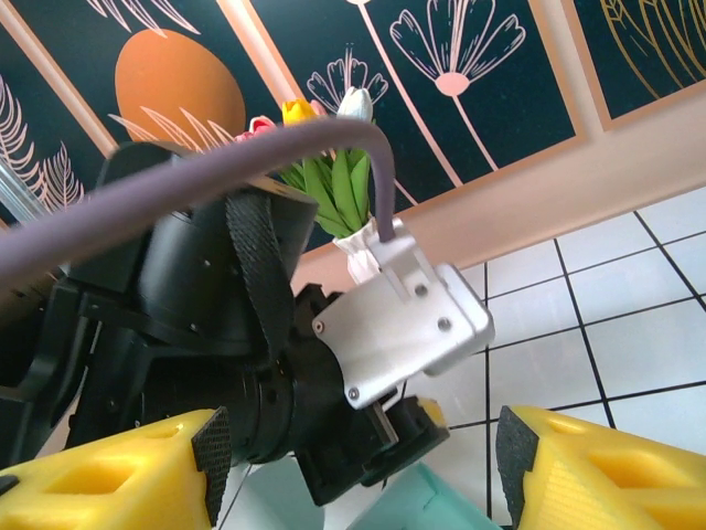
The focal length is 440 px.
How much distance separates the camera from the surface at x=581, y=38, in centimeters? 51.6 centimeters
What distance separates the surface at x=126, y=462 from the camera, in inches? 2.8 inches
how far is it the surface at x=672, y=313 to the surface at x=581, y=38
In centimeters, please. 33.9 centimeters
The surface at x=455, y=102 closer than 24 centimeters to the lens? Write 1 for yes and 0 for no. 0
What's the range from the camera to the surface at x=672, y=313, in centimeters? 39.5 centimeters
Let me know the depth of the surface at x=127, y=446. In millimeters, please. 73 millimeters
